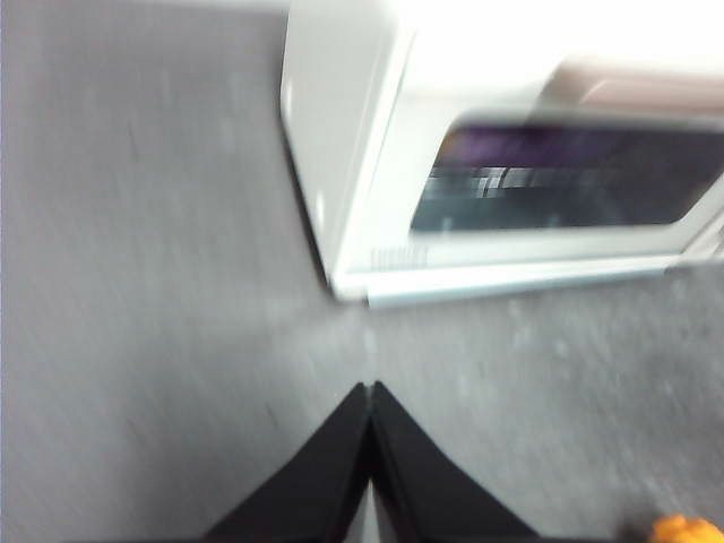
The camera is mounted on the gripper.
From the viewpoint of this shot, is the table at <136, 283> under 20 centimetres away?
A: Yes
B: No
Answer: B
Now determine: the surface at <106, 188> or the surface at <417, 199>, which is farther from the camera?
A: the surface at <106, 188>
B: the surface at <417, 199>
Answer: A
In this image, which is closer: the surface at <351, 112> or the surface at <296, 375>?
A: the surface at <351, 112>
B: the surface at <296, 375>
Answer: A
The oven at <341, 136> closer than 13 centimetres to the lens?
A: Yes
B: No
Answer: B
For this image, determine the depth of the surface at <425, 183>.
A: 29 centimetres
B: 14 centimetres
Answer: A
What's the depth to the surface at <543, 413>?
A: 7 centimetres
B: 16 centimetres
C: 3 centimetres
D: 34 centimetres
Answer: D
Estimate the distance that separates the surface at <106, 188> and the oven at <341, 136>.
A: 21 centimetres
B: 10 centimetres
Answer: A
